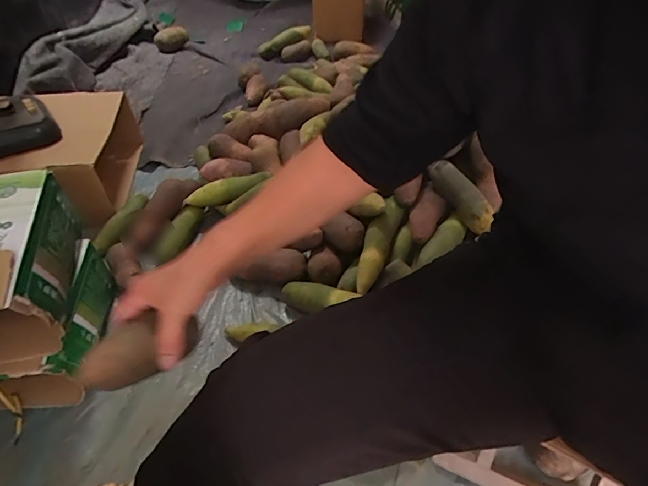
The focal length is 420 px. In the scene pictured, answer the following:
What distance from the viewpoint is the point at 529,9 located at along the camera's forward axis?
0.693 feet

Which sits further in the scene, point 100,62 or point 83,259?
point 100,62

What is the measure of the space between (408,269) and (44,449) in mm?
654

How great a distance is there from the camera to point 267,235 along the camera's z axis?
42.0cm

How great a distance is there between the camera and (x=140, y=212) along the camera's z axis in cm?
96.6

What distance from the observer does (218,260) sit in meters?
0.408

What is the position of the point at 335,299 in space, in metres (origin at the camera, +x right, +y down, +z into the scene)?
(0.020, 0.099, 0.734)

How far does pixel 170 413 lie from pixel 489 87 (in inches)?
25.84

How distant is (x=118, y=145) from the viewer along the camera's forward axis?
1180mm

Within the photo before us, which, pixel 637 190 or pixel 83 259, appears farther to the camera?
pixel 83 259

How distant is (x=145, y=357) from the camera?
0.400 m

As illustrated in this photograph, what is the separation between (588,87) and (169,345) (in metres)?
0.381

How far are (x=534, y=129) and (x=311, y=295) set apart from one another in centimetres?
57.3

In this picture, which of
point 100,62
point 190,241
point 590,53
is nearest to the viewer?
point 590,53

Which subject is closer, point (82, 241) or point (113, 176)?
point (82, 241)

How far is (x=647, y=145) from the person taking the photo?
19.5 centimetres

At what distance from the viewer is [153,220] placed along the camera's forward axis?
0.936 meters

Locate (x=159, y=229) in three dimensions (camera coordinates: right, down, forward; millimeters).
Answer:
(-373, -31, 939)

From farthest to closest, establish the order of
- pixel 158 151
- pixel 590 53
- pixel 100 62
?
pixel 100 62 > pixel 158 151 > pixel 590 53

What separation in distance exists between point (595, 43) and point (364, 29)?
1.940m

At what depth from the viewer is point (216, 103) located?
141.1 cm

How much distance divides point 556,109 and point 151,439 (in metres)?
0.687

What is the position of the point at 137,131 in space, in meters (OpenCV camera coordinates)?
(-0.557, -0.333, 1.234)
